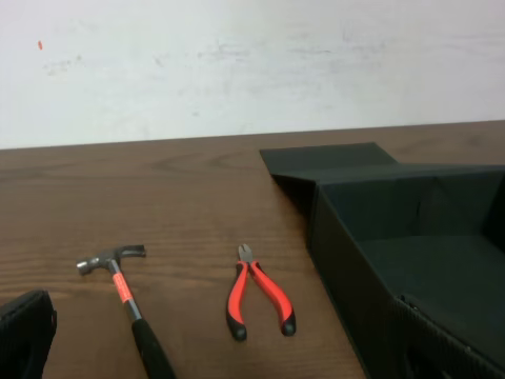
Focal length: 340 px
Tapping the hammer seen at 107,259 on its right edge sends it which way, toward the centre or away from the centre of the image? -> Away from the centre
Fill the blank with left or right so the sentence is incorrect for the camera view: 'The gripper is not to the ___ of the black handle seen at 145,335.' -> Right
